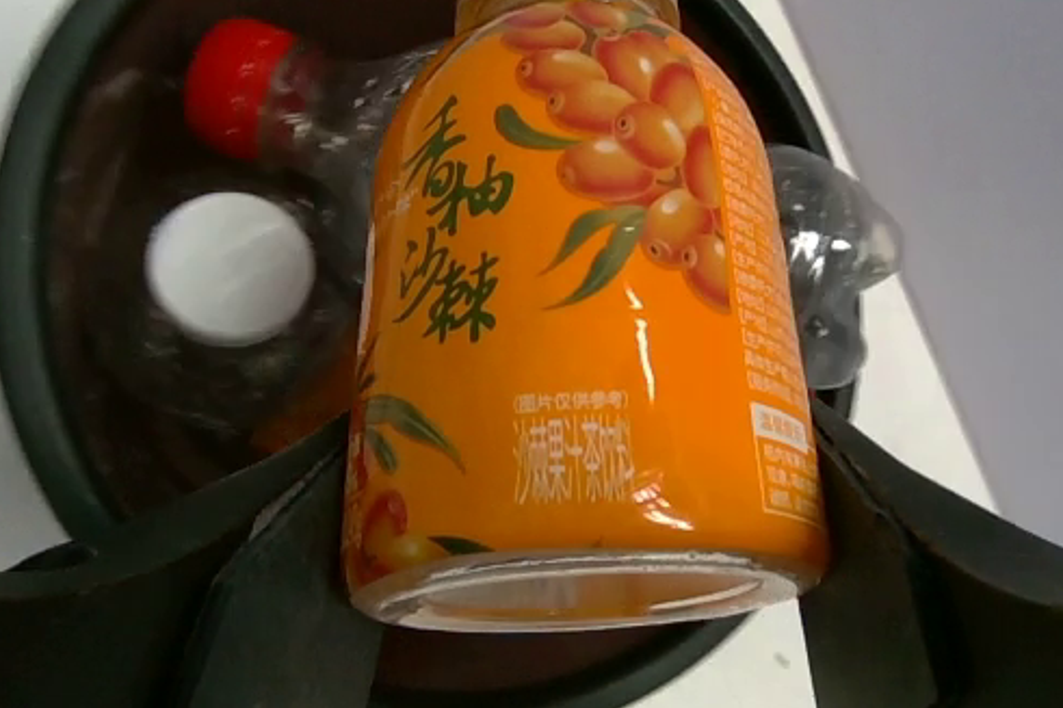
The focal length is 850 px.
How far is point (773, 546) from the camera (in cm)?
9.5
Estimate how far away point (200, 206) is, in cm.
17.0
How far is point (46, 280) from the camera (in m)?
0.144
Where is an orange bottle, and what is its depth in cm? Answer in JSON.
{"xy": [583, 453], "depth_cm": 9.0}
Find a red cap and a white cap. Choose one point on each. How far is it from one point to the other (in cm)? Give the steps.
Red cap: pixel (237, 57), depth ≈ 17.7 cm
White cap: pixel (228, 258), depth ≈ 17.1 cm
Gap across the image ≈ 4.3 cm
Depth gap = 17.7 - 17.1 = 0.6 cm
Distance = √(gap across the image² + depth gap²) = √(4.3² + 0.6²) = 4.3 cm
